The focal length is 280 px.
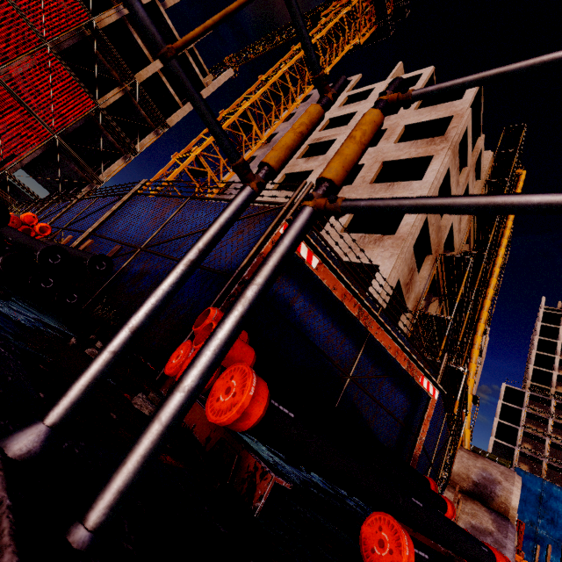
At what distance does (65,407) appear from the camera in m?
0.55

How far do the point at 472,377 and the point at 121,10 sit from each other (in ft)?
124

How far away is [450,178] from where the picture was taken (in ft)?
52.1

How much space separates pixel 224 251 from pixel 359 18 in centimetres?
3347

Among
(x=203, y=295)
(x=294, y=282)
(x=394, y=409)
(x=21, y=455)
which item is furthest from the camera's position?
(x=394, y=409)

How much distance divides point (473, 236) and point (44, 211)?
2791cm

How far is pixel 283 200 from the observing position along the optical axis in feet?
64.5

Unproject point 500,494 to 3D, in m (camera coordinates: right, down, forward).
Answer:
(4.93, 4.82, 6.33)

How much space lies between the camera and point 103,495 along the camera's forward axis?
0.43 metres

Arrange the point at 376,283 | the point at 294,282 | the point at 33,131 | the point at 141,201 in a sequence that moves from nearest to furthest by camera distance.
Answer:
the point at 294,282 → the point at 141,201 → the point at 376,283 → the point at 33,131

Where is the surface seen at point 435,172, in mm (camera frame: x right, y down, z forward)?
(7907, -5533, 14336)

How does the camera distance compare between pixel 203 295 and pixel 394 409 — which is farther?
pixel 394 409

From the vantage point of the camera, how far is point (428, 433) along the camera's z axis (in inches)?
207

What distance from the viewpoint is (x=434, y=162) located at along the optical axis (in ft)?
48.8

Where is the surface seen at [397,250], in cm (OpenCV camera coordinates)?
(508, -132, 1226)

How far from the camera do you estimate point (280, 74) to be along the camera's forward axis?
779 inches

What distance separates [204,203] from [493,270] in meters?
23.8

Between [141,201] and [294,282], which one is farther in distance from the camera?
[141,201]

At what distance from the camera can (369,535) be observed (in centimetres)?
128

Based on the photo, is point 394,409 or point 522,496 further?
point 522,496

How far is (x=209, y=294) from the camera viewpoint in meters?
2.93

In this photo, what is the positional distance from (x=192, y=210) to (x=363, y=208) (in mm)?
4096

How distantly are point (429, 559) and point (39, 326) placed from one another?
2.42 meters
